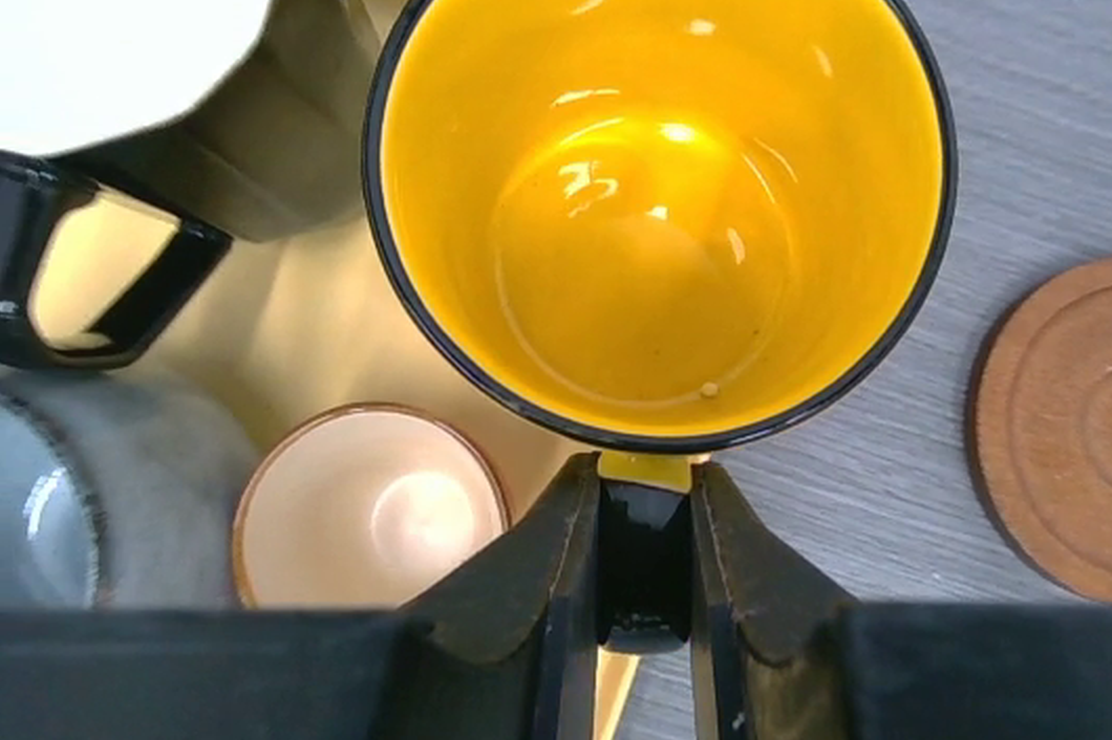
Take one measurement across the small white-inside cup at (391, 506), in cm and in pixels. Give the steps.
Real span ≈ 6.1 cm
Edge pixels: (242, 506), (504, 506)
Span in pixels = 504 − 242 = 262 px
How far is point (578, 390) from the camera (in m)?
0.161
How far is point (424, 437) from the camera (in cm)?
19.6
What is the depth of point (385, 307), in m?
0.248
